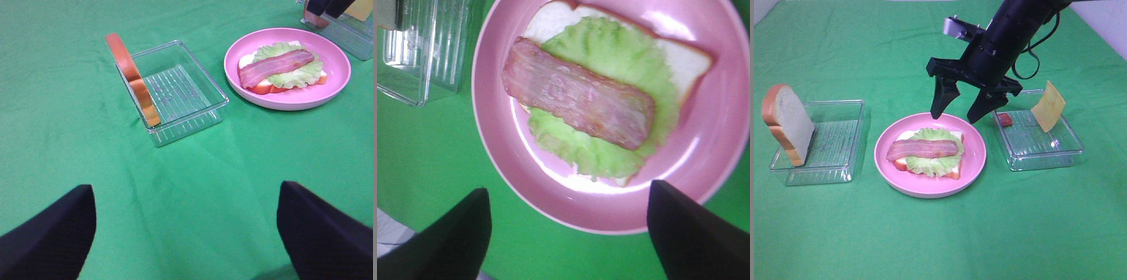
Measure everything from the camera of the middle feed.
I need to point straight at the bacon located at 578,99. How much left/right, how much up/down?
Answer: right: 0.013 m, up: 0.017 m
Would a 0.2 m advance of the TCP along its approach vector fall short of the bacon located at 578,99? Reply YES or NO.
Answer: NO
